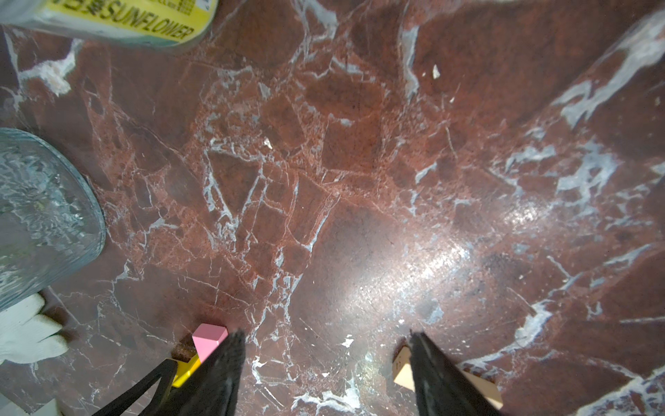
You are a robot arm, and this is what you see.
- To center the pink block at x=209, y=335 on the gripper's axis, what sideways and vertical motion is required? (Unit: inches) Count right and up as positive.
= (-5, -5)
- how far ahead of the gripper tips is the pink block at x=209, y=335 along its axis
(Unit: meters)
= 0.09
